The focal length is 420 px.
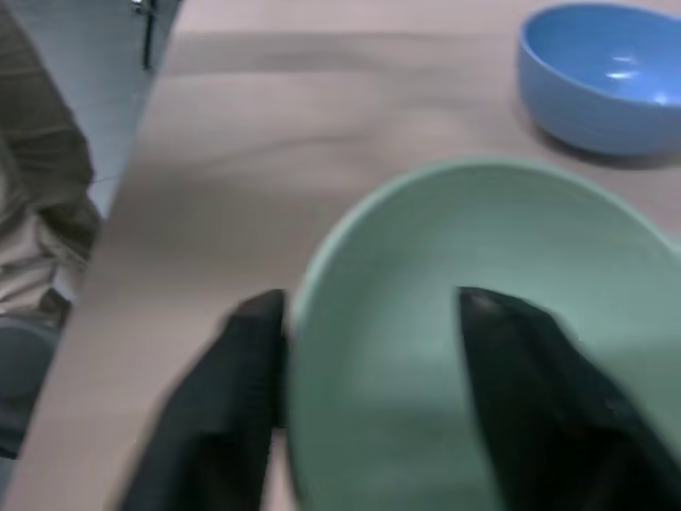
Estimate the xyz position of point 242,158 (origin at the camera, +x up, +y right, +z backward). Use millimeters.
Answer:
(60, -57, -261)

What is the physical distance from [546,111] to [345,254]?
0.22 meters

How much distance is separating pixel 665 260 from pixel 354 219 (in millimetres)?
97

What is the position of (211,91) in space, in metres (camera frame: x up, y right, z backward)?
(0.121, -0.090, -0.307)

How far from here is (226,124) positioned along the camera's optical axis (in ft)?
0.93

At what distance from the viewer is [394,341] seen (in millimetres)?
110

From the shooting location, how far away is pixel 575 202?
0.393 feet

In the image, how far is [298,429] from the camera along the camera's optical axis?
0.08 m

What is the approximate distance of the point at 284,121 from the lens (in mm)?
284

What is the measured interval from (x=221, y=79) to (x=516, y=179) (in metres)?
0.27

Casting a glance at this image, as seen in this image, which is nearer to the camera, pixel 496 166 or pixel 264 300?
pixel 264 300

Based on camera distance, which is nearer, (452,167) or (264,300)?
(264,300)

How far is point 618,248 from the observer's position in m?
0.12

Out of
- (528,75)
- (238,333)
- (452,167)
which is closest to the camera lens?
(238,333)

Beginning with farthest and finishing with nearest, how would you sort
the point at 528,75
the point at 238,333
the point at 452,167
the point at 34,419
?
the point at 528,75, the point at 34,419, the point at 452,167, the point at 238,333

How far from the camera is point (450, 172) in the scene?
0.365ft

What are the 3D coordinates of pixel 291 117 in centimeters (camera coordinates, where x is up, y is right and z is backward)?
(9.4, -2.9, -28.8)

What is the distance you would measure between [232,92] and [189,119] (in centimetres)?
4.2

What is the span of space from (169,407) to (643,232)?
0.13m

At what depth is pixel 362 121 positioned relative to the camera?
286 millimetres

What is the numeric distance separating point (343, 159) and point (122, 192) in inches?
5.20

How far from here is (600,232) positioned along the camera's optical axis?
12.3 centimetres

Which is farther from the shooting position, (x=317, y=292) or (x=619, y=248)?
(x=619, y=248)
